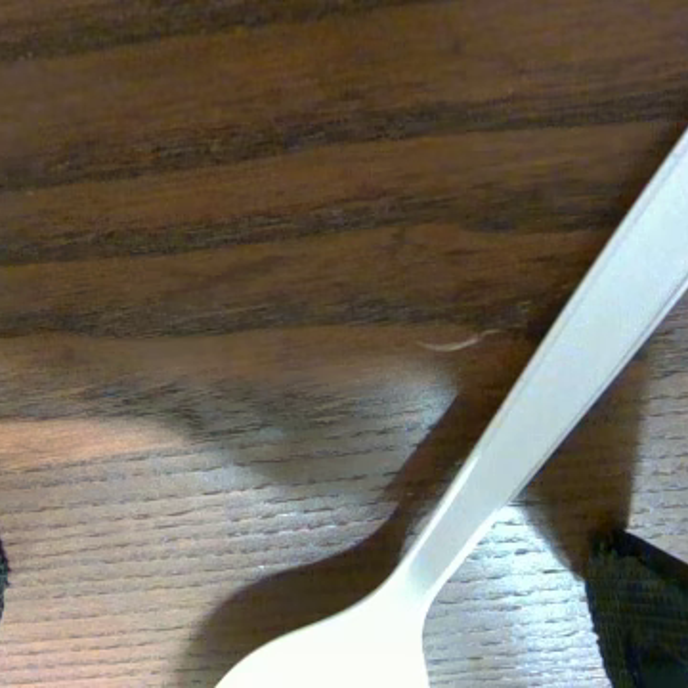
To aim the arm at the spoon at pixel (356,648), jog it 0.5 inches to the right and 0.4 inches down.
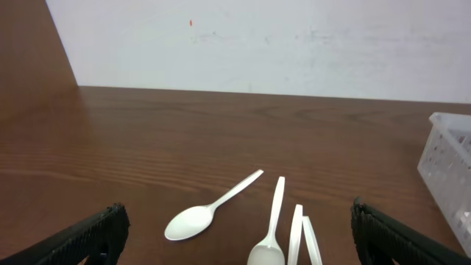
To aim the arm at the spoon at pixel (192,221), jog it 2.0 inches to the left and 5.6 inches down.
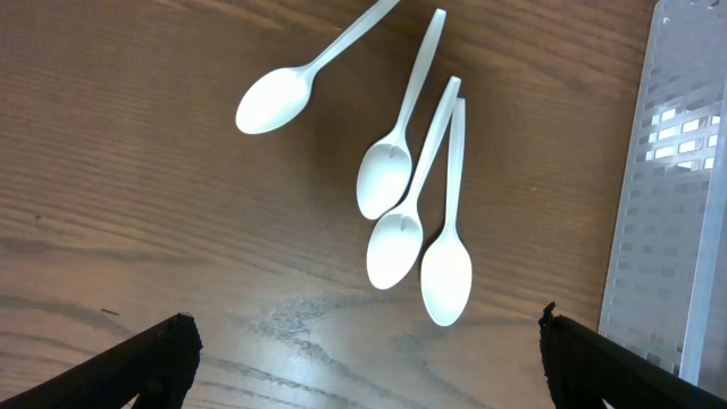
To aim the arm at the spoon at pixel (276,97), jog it 2.5 inches to the left and 1.0 inches up.
